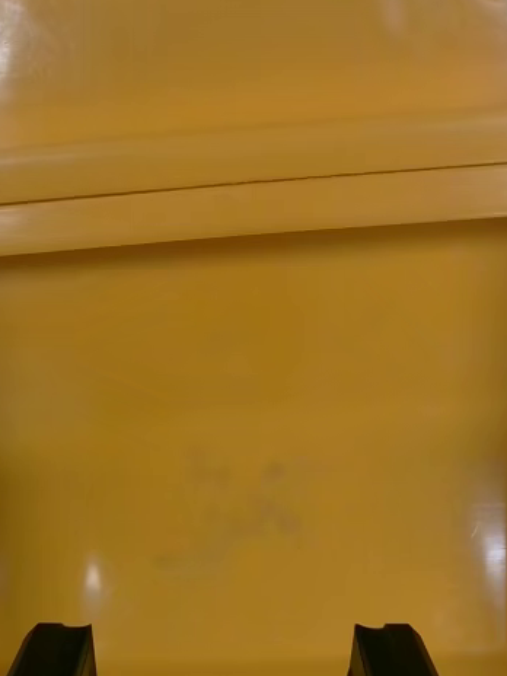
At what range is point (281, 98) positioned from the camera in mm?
226

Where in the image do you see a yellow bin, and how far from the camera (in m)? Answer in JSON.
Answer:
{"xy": [239, 379], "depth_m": 0.257}

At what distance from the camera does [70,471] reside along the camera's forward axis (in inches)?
10.54

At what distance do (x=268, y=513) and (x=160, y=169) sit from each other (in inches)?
6.80

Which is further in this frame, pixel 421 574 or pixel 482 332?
pixel 421 574

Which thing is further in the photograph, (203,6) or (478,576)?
(478,576)

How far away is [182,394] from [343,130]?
136 mm

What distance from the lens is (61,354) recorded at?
0.830 feet

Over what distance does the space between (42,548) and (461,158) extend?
0.253m

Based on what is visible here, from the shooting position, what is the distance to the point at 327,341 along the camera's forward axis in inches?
9.95

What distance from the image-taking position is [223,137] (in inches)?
6.72

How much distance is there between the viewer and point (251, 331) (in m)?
0.251

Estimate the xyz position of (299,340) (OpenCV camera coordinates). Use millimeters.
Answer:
(20, 1, 252)

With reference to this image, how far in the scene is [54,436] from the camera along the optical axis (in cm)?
26.3

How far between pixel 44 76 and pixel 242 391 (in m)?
0.151

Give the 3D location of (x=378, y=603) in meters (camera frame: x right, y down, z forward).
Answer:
(0.063, 0.135, 0.289)

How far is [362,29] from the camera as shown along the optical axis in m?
0.221

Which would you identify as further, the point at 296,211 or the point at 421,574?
the point at 421,574
